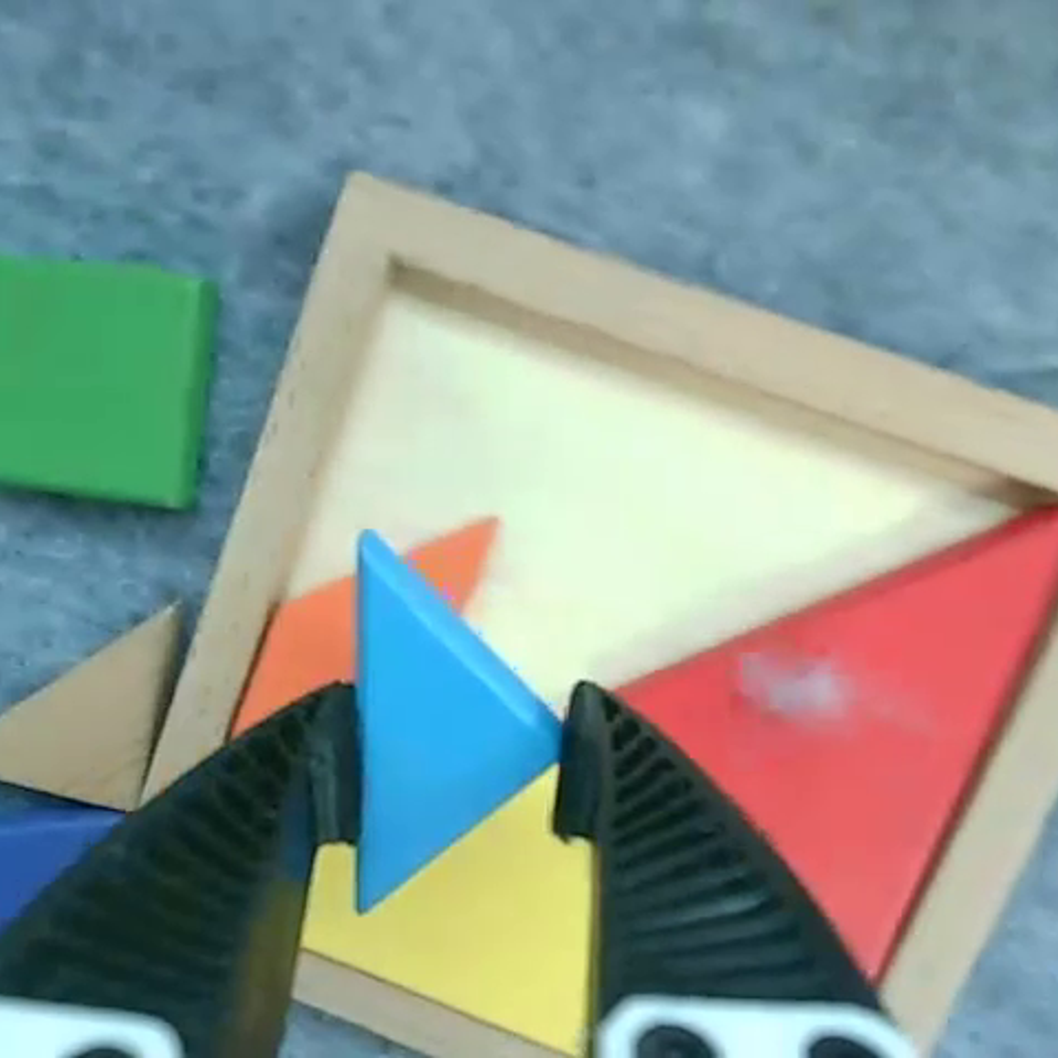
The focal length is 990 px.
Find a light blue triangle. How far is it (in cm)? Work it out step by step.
Pixel: (430, 706)
Edges: (358, 720), (556, 720)
Apparent size = 556 - 358 = 198 px
True size ≈ 2.2 cm
Depth = focal length * true size / apparent size = 990 * 2.2 / 198 = 11.0 cm
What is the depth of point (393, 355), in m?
0.15
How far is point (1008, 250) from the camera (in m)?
0.14
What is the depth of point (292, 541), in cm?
14.5
